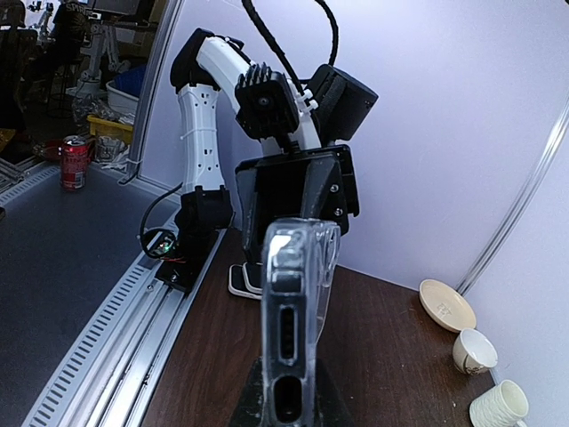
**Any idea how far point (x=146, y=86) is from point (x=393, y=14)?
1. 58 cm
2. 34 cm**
1.

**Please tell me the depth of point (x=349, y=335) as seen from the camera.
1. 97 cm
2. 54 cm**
2.

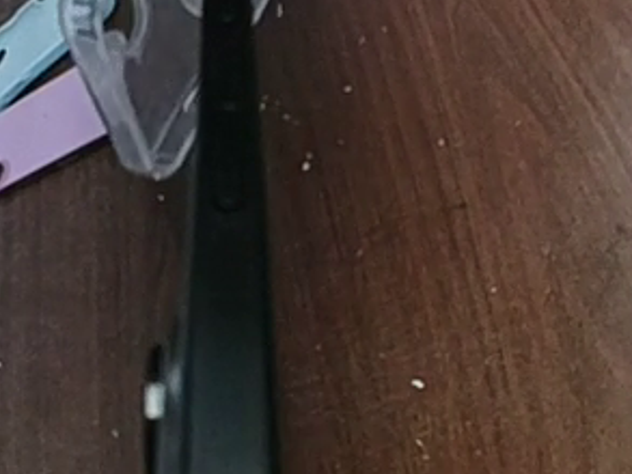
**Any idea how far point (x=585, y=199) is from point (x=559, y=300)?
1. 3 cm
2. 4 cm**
2.

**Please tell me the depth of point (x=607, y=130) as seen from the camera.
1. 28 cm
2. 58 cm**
1.

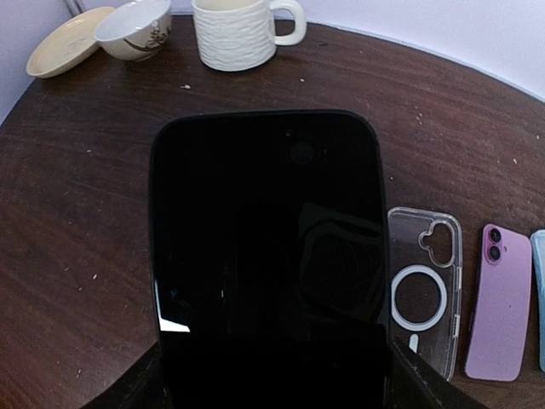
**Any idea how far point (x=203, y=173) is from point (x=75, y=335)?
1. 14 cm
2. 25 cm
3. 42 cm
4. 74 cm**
2.

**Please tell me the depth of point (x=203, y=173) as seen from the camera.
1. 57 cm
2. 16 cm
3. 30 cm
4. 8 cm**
4.

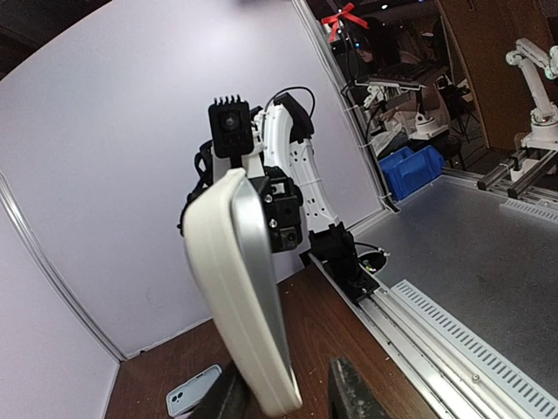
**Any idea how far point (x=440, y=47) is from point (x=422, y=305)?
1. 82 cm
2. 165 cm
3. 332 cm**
3.

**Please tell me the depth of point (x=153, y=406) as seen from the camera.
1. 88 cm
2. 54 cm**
2.

